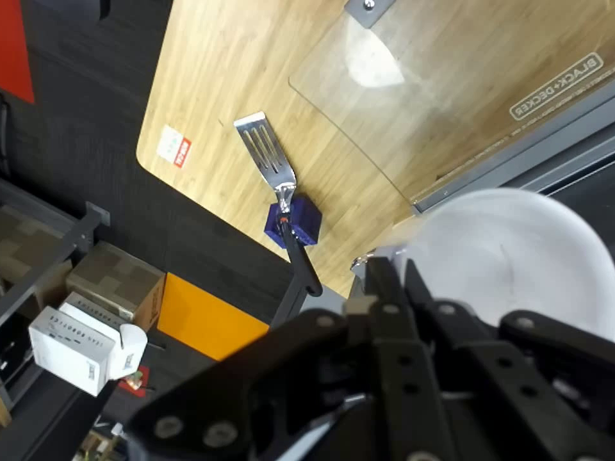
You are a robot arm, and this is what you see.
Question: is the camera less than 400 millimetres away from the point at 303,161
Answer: No

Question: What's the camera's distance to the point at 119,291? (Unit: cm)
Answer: 213.3 centimetres

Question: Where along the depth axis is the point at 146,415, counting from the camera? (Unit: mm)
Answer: 88 millimetres

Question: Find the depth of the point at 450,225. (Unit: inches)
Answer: 7.5 inches

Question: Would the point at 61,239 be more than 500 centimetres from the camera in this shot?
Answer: No

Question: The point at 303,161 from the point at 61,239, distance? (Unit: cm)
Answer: 189.6 centimetres

